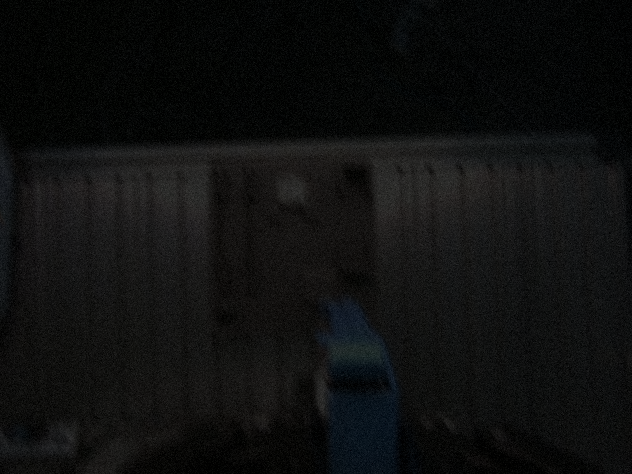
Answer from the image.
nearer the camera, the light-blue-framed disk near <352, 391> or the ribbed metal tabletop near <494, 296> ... the light-blue-framed disk
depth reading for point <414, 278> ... 49.0 cm
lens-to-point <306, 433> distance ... 10.2 cm
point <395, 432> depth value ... 11.1 cm
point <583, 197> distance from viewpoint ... 49.2 cm
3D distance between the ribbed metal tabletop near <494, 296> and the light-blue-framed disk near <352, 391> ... 43.1 cm
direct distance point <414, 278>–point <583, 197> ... 24.0 cm
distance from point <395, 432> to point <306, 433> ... 2.7 cm
